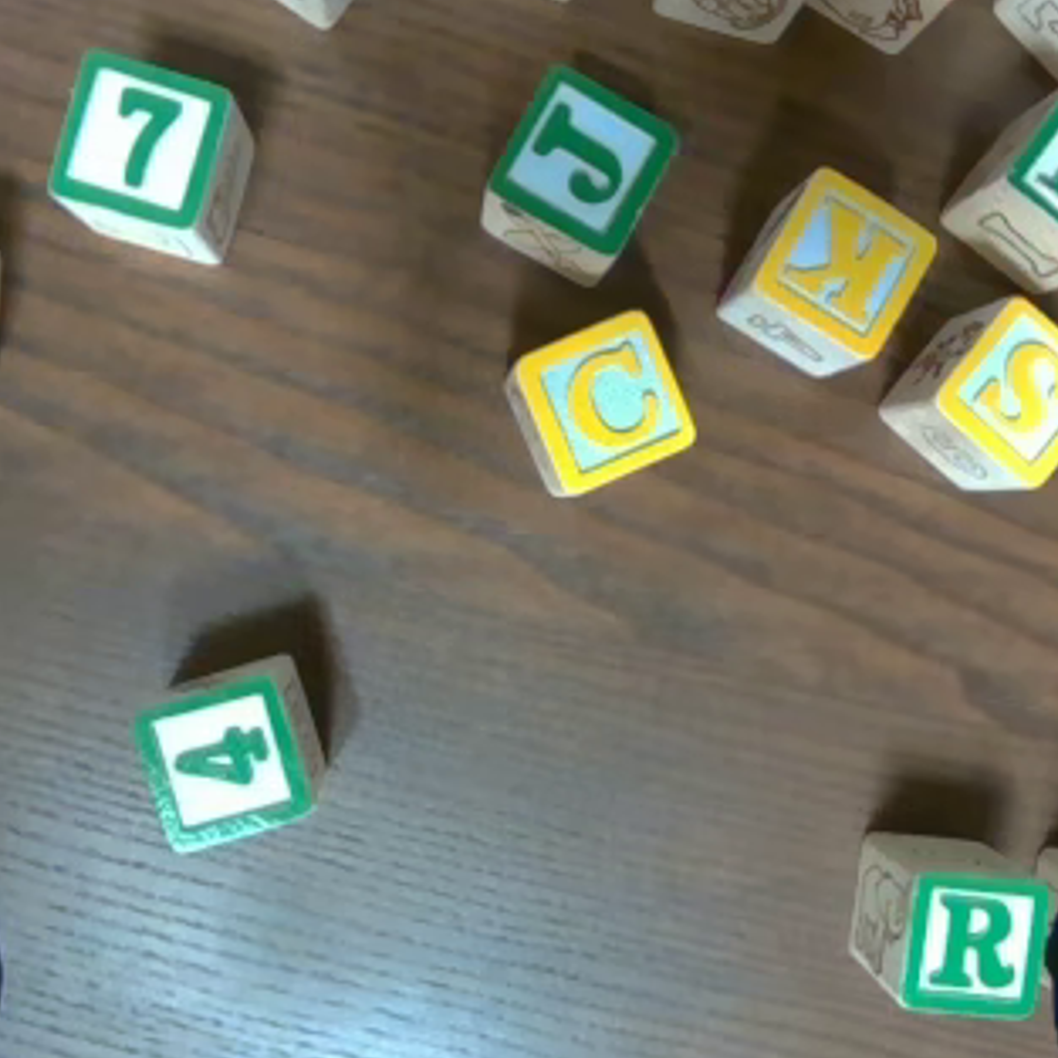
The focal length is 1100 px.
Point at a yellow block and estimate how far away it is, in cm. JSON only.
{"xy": [593, 390], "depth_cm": 22.2}
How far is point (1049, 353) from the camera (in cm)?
22.8
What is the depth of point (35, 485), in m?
0.244
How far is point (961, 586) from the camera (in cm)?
25.9
